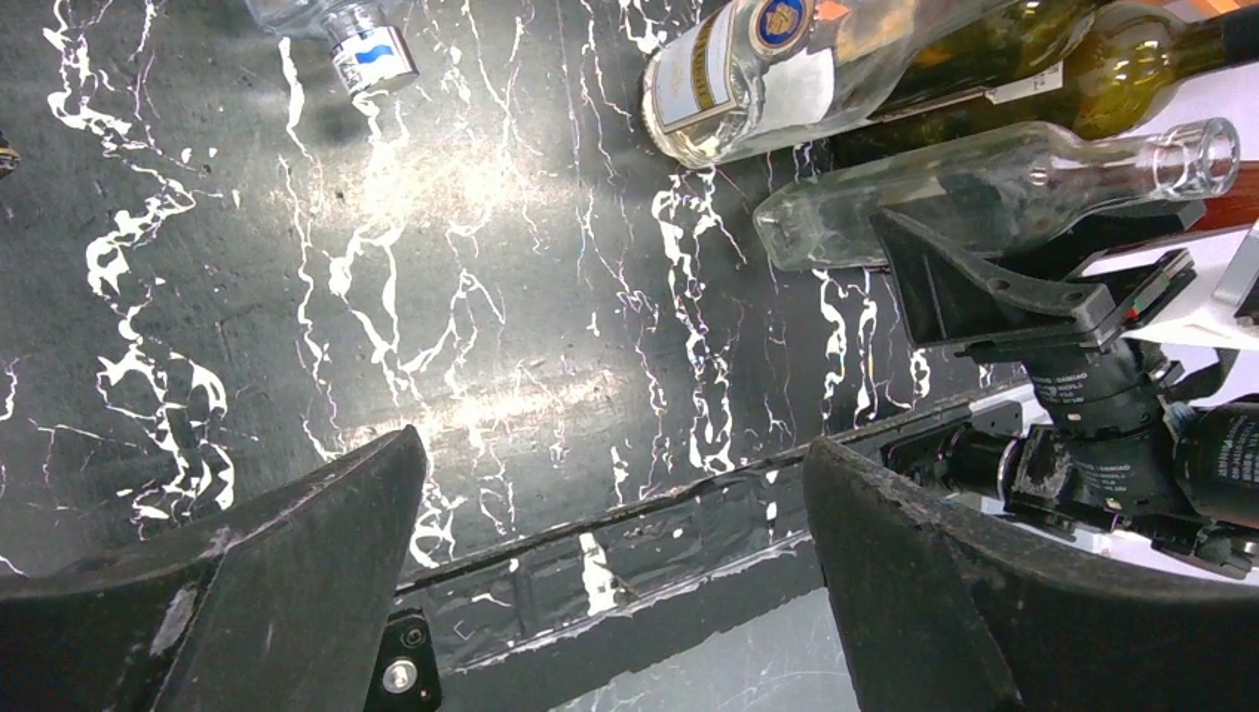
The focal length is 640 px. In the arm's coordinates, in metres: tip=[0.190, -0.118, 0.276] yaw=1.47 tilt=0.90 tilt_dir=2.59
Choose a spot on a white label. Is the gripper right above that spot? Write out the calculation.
White label: pixel (697, 70)
Where the gripper would land: (399, 353)
Error right in the image ~ 0.156 m
Error up in the image ~ 0.165 m
Image right, in the arm's axes = (cos(yaw), sin(yaw)) = (cos(1.47), sin(1.47)) = (0.101, 0.995)
Image up, in the arm's axes = (-sin(yaw), cos(yaw)) = (-0.995, 0.101)
Move = error right * image right + error up * image up = 0.156 * (0.101, 0.995) + 0.165 * (-0.995, 0.101) = (-0.148, 0.172) m
Goal = tip + move = (0.190, -0.118) + (-0.148, 0.172) = (0.042, 0.054) m
Length of the move = sqrt((-0.148)**2 + 0.172**2) = 0.227 m
Lined up (within 0.02 m)? 0.227 >= 0.02, so no
